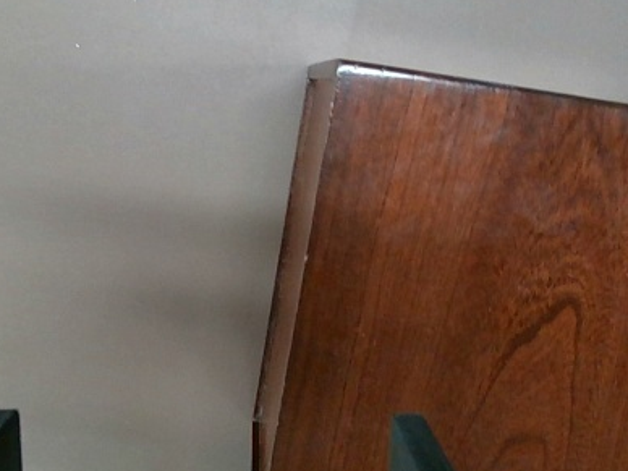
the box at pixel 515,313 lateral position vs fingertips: 0.17 m to the right
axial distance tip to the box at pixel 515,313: 0.20 m
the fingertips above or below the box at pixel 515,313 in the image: below
